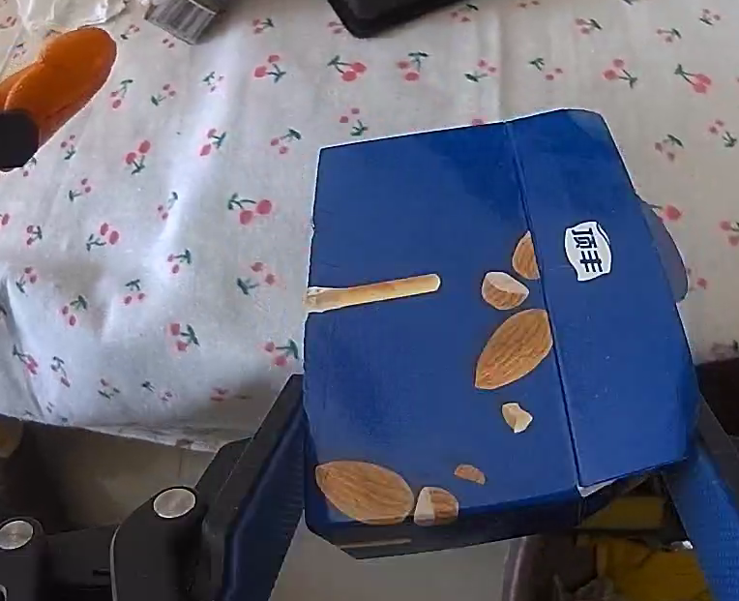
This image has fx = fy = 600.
Operator: The surface at (632, 388) — depth, in millimeters?
Robot: 92 millimeters
Operator: Which has the larger depth value, the surface at (57, 497) or the surface at (236, 159)?
Robot: the surface at (57, 497)
Operator: how far between the surface at (158, 259) and the surface at (364, 325)
(Unit: millimeters)
Robot: 141 millimeters
Operator: Is the surface at (364, 325) or is the surface at (158, 259) the farther one from the camera?
Robot: the surface at (158, 259)
Operator: How far away from the viewer does the surface at (186, 156) sit, in millimeters?
Robot: 245 millimeters
